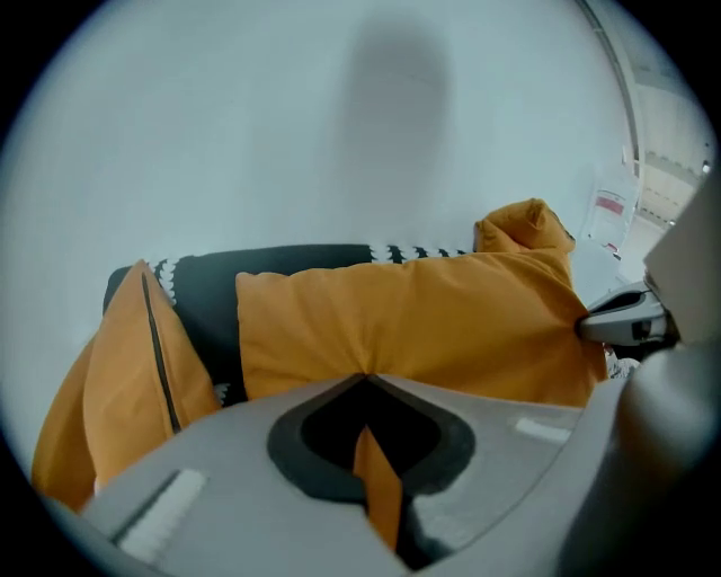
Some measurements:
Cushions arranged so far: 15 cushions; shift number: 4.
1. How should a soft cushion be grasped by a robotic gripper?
Pinch the fabric gently at a corner.
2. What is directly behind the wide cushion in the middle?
A dark item with a white pattern.
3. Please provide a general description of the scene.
Several mustard-orange cushions rest against a dark item with a white pattern, in front of a plain pale wall. A grey gripper occupies the foreground, and another grey gripper is at the right, touching the corner of a cushion. Part of a brighter room is visible at the far right.
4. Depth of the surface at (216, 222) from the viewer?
It's roughly 0.268m from the lens.
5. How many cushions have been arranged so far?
So far, 15 cushions have been arranged.
